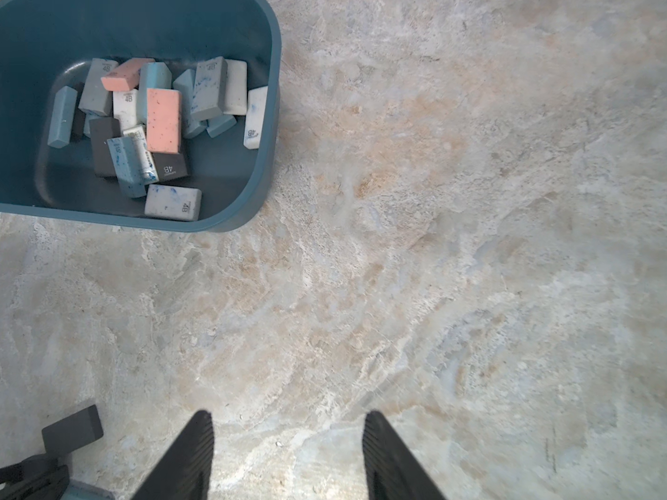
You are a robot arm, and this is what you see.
[request] Checking alignment with the dark teal storage box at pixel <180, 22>: does the arm go left or right?
(1) left (2) right
[reply] 1
[request] My fingers need to get to the speckled pink eraser at pixel <165, 138>. Left or right, up or down, forward or back, by how much each?
(1) right by 100 millimetres, up by 49 millimetres, forward by 194 millimetres (2) right by 100 millimetres, down by 49 millimetres, forward by 194 millimetres (3) left by 100 millimetres, down by 49 millimetres, forward by 194 millimetres (4) left by 100 millimetres, up by 49 millimetres, forward by 194 millimetres
[reply] 4
[request] Robot, how far are your fingertips from the pale blue eraser at pixel <64, 99>?
(1) 1717 millimetres (2) 302 millimetres (3) 962 millimetres (4) 539 millimetres
[reply] 2
